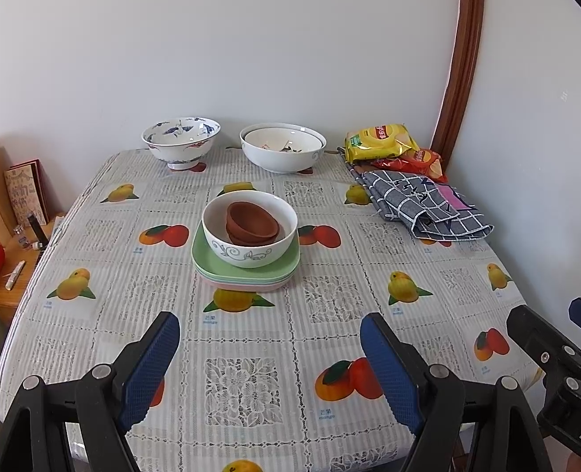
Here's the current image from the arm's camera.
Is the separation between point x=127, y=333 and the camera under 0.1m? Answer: no
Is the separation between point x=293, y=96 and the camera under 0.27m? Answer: no
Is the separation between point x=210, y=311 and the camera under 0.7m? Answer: yes
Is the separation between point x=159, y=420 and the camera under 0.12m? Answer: no
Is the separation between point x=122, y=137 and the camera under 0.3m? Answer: no
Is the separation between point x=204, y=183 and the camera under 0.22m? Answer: no
